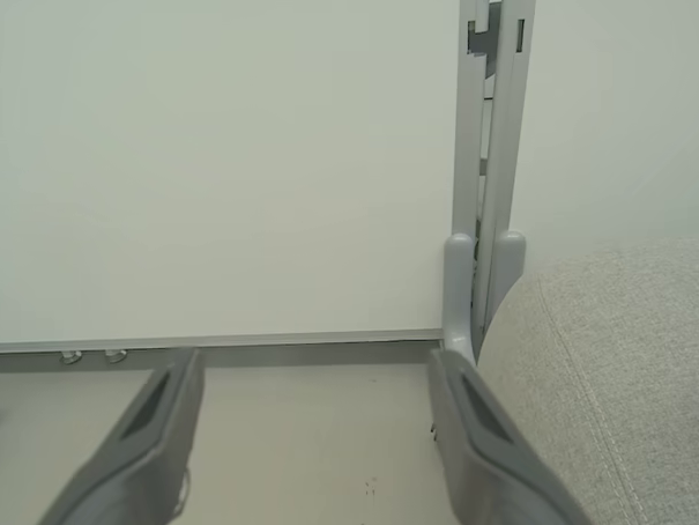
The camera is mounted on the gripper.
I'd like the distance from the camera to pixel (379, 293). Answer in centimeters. 88.5cm
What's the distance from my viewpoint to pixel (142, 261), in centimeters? 87.0cm
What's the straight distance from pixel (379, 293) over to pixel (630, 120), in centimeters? 39.2cm
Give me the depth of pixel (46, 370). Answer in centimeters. 101.2cm
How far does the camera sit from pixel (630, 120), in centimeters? 76.3cm
